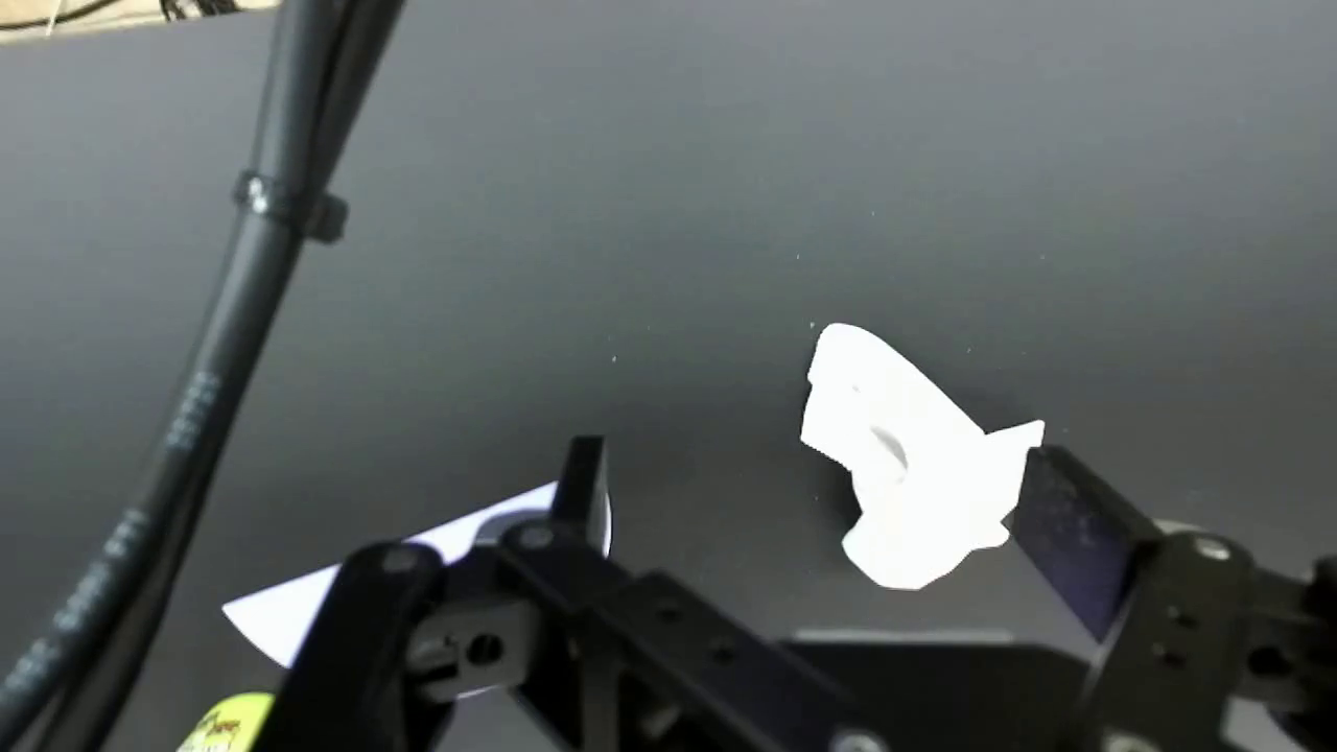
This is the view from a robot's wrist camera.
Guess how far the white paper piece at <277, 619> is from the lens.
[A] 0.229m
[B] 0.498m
[B]
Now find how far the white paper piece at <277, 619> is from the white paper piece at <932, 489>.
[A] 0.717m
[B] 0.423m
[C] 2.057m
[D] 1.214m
[B]
